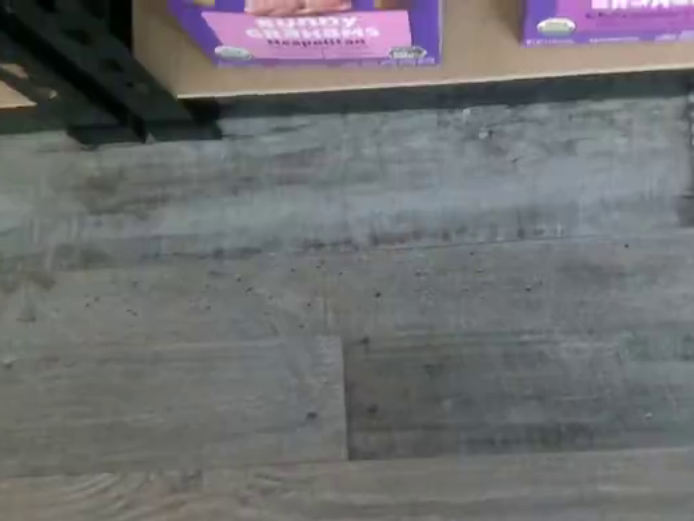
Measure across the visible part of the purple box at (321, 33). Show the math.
Real span ≈ 13.7 cm
Endpoints: (188, 33), (441, 33)
Apparent span = 441 - 188 = 253 px
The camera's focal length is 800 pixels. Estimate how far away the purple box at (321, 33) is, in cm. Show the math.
Distance from the camera = focal length × real span / apparent span = 800 × 13.7 / 253 = 43.3 cm
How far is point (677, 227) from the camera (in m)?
0.534
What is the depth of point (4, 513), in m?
0.560
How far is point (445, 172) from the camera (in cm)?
55.0
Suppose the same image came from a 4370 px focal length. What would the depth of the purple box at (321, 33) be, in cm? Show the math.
Distance from the camera = focal length × real span / apparent span = 4370 × 13.7 / 253 = 236.6 cm
